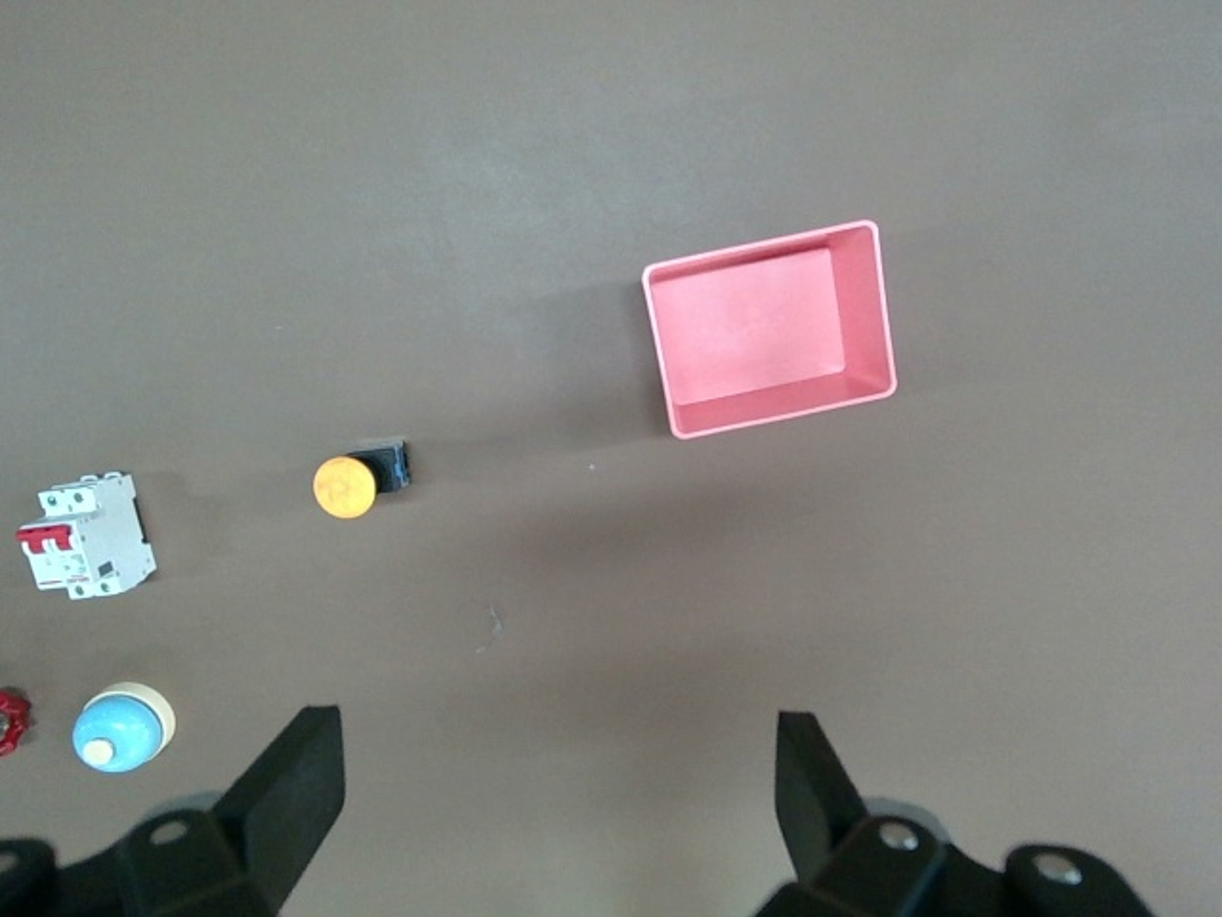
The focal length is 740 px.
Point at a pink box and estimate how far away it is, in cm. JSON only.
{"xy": [770, 329], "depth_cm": 52.0}
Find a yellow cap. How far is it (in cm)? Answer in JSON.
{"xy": [346, 488], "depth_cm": 45.5}
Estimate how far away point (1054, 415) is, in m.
0.54
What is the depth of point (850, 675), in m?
0.58
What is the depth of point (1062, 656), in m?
0.59
